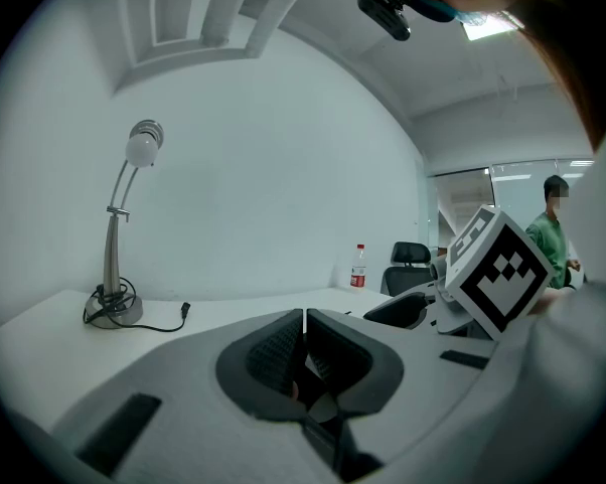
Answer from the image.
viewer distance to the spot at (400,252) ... 1097mm
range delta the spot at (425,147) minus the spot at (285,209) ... 1320mm
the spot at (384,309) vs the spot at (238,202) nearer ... the spot at (384,309)
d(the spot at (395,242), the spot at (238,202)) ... 1164mm
